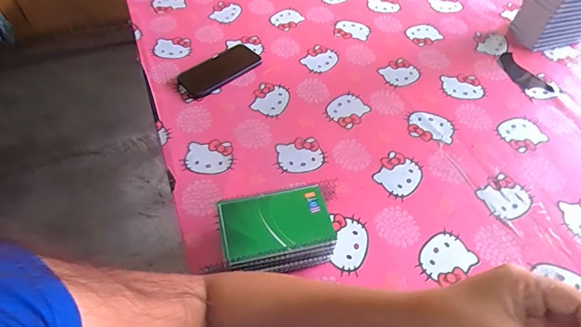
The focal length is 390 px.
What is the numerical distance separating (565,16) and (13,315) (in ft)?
3.239

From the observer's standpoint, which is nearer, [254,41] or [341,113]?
[341,113]

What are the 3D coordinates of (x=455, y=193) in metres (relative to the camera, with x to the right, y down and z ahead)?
(0.263, 0.049, 0.627)

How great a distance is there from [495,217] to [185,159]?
50.1cm

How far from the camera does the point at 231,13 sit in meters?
0.936

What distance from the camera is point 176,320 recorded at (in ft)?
0.956

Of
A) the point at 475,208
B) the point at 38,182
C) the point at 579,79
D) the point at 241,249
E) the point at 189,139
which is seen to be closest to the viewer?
the point at 241,249

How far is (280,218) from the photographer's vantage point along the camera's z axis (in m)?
0.481

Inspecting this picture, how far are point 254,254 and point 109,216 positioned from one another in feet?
4.510

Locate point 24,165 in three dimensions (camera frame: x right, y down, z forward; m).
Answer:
(-1.092, 0.010, 1.608)

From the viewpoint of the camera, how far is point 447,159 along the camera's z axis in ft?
2.186

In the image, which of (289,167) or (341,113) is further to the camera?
(341,113)

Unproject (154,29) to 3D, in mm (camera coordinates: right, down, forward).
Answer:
(-303, -300, 874)

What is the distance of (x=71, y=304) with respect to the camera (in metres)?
0.221

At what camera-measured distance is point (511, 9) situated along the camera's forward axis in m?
0.952

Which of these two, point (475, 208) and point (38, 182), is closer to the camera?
point (475, 208)

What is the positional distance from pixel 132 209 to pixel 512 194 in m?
1.384

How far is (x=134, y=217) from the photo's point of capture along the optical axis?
5.147 feet

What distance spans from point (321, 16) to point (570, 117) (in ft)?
1.812

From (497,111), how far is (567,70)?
22.7 cm

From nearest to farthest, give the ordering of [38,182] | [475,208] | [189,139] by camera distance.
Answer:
[475,208] < [189,139] < [38,182]

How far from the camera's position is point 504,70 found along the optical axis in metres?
0.810

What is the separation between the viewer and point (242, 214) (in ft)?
1.576
